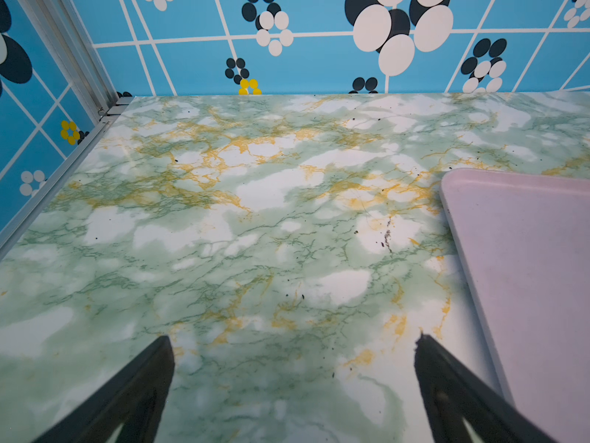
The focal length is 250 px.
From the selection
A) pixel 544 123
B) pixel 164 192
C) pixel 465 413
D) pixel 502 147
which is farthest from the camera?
pixel 544 123

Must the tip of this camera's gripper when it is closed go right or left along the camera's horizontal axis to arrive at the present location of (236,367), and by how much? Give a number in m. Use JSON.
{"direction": "left", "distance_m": 0.035}

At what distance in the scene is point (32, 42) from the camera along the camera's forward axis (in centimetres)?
27.9

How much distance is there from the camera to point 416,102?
36.9 cm

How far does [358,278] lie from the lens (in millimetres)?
198

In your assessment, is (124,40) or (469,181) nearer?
(469,181)

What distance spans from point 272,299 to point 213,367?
55mm

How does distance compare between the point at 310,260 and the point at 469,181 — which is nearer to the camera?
the point at 310,260

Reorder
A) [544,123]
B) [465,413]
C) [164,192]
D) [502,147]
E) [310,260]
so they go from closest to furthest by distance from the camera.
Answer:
[465,413], [310,260], [164,192], [502,147], [544,123]

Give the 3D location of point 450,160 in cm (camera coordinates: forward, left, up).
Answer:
(28.6, -17.8, 6.6)

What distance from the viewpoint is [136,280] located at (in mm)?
197

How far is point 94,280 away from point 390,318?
22.9 cm

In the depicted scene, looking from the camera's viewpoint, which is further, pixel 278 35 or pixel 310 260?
pixel 278 35

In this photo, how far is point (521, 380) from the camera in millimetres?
157

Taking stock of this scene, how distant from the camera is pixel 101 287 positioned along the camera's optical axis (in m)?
0.193

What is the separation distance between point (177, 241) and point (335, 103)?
0.951 feet

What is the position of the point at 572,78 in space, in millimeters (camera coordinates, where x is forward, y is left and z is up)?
(426, -480, 233)

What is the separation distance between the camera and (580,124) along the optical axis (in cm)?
33.5

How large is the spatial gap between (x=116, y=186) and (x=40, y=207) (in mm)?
83

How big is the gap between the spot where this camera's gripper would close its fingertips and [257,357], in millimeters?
80

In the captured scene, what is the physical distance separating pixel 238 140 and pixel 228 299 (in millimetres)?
196

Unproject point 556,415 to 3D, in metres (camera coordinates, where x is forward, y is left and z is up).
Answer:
(0.147, -0.145, -0.101)

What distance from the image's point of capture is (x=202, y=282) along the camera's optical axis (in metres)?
0.196

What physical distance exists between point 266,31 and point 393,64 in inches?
8.16

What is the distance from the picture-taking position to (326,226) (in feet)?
0.746

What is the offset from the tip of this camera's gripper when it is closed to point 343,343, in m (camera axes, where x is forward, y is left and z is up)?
(0.072, -0.034, -0.030)

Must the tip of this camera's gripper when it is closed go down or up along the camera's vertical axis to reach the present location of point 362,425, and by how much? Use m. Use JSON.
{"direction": "down", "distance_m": 0.061}
